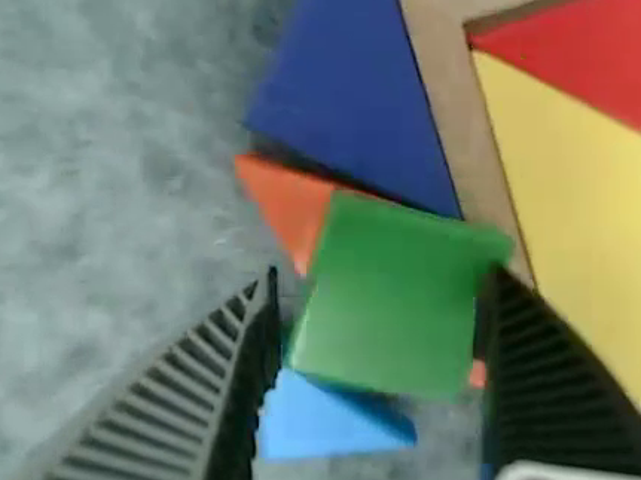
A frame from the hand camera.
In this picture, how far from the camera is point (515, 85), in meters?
about 0.116 m
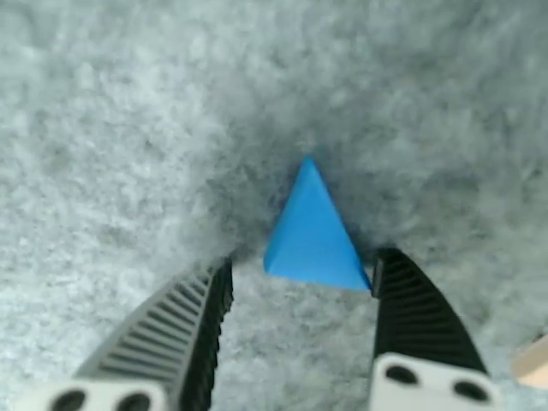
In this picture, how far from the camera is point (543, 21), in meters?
about 0.087 m
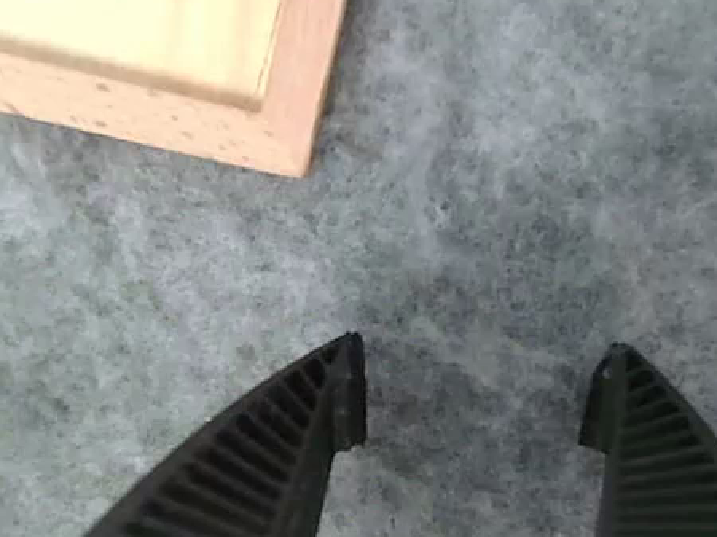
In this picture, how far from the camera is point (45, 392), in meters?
about 0.137 m
